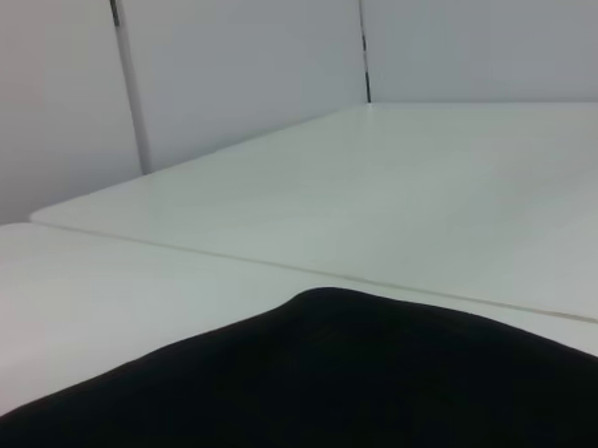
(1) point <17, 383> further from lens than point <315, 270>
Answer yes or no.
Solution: no
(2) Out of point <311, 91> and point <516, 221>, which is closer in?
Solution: point <516, 221>
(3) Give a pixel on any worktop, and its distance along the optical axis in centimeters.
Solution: <473, 204>, 65.5cm
